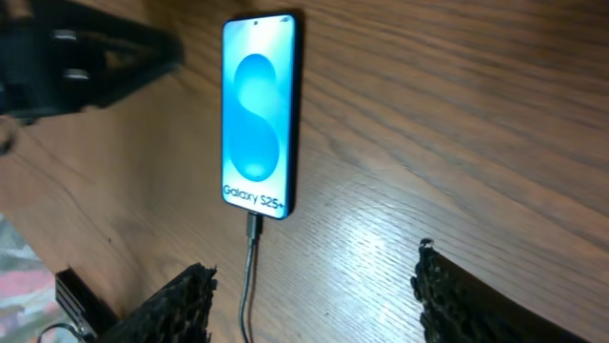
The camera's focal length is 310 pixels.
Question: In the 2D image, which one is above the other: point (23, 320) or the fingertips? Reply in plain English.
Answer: The fingertips appear above point (23, 320) in the 2D image.

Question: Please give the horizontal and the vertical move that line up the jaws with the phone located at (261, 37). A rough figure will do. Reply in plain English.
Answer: I'd say 32 mm to the left and 65 mm up.

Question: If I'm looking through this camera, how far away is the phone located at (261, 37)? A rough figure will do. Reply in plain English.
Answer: Estimated at 234 mm.

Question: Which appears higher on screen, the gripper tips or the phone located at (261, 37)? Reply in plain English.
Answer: In the camera image, the phone located at (261, 37) appears higher than the gripper tips.

